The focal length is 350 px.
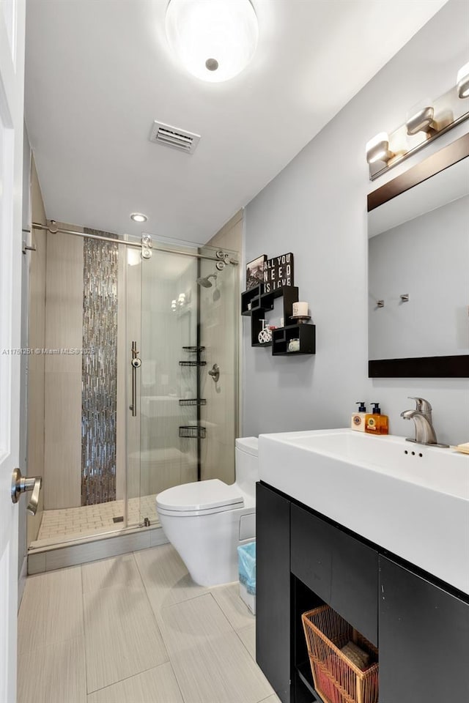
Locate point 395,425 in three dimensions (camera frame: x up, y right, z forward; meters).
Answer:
(-0.30, 0.65, 1.40)

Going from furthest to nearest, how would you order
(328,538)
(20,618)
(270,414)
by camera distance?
1. (270,414)
2. (20,618)
3. (328,538)

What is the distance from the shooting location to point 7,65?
0.63m

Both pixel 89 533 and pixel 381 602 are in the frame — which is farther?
pixel 89 533

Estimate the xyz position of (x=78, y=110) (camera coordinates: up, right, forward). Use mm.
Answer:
(1185, -770, 1721)

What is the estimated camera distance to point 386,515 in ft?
2.65

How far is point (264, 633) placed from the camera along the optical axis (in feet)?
4.28

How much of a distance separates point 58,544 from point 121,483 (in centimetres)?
98

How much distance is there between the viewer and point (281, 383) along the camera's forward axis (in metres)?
2.20

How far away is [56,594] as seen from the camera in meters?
1.85

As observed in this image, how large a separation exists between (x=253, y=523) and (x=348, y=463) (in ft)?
4.11

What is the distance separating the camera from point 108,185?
238 cm

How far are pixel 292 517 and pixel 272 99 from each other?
5.93 ft

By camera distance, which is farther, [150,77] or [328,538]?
[150,77]

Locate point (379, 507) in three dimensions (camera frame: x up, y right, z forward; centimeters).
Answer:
(-37, 34, 82)

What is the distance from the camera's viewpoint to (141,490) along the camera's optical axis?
2.45 metres

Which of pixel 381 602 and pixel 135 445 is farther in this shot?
pixel 135 445

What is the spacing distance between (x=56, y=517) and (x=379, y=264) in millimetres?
2892

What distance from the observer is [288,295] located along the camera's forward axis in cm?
202

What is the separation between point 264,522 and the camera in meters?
1.31

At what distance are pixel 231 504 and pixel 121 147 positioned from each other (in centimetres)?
209

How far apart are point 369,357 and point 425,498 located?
0.87 meters

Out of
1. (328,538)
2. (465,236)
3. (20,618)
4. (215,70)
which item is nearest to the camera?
(328,538)
